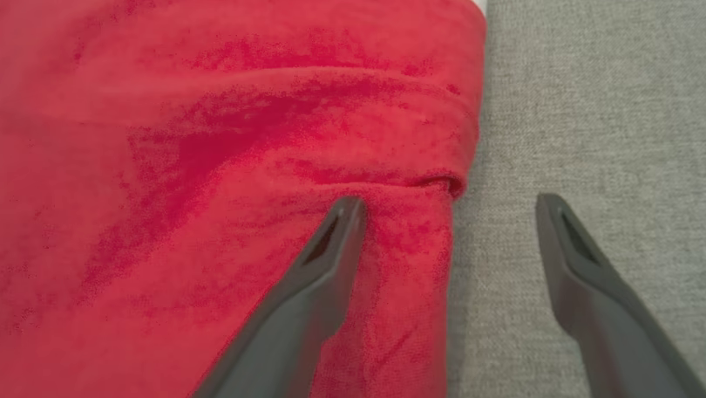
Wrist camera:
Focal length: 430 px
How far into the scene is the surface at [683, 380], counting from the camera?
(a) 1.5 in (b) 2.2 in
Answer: (b)
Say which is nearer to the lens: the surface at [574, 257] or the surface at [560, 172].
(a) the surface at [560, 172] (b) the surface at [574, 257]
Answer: (b)
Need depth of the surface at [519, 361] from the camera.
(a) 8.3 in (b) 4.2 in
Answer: (b)
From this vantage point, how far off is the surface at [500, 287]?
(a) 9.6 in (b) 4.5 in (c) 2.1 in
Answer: (b)
